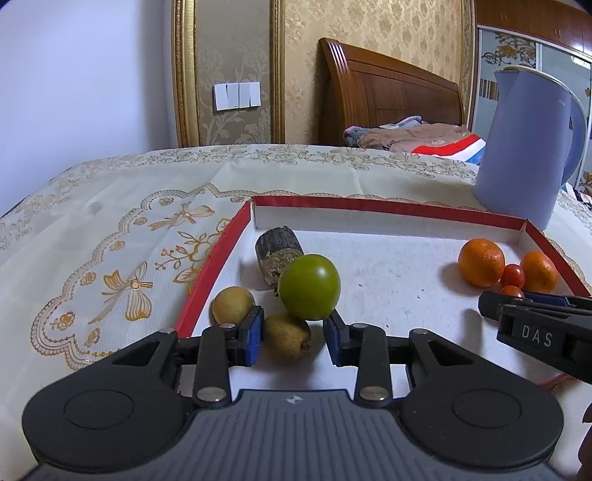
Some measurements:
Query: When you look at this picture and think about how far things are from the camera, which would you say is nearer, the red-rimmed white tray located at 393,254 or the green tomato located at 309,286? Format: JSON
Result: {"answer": "green tomato"}
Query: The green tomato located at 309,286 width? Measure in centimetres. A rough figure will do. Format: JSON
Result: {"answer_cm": 3}
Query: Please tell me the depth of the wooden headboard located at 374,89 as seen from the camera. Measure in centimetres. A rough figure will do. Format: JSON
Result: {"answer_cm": 116}
